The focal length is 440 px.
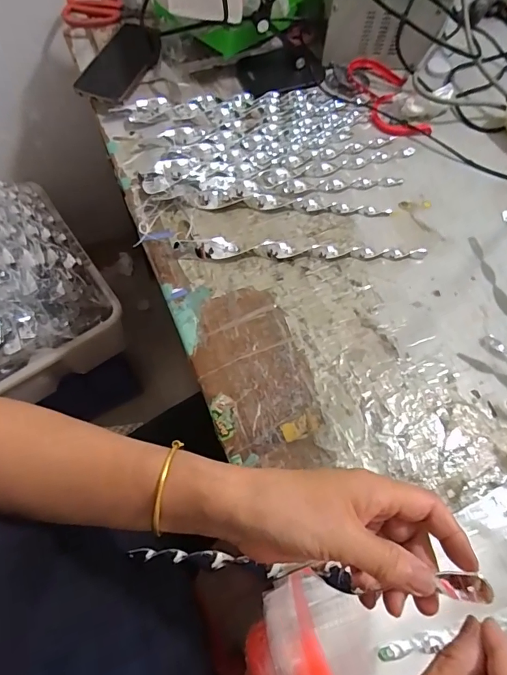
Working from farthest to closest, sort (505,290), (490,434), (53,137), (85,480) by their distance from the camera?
1. (53,137)
2. (505,290)
3. (490,434)
4. (85,480)

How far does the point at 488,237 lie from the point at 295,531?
45.7cm

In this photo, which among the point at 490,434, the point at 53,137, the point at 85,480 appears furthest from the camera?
the point at 53,137

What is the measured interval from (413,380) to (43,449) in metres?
0.346

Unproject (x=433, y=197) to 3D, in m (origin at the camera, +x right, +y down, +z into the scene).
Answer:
(0.229, -0.179, 0.557)

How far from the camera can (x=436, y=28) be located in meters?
0.594

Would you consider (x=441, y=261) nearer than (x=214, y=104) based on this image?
Yes

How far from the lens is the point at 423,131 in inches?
23.38

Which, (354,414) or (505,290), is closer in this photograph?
(354,414)

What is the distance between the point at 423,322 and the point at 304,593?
0.298 m

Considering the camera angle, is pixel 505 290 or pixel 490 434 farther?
pixel 505 290

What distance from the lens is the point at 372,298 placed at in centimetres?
49.6

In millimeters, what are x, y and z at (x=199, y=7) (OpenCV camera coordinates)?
(-65, -404, 541)

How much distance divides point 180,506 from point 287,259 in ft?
1.074

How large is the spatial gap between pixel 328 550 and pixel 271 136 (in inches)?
20.09

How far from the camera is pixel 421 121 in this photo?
23.71 inches

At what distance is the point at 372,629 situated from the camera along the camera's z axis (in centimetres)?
37.0

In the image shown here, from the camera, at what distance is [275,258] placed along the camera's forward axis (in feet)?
1.685

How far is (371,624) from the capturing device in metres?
0.374

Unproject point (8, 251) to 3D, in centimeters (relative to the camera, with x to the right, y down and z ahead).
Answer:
(-38.0, -13.3, 69.3)

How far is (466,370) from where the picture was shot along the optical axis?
0.460 metres

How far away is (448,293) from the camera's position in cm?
50.0

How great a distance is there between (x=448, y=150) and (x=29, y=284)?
0.640m
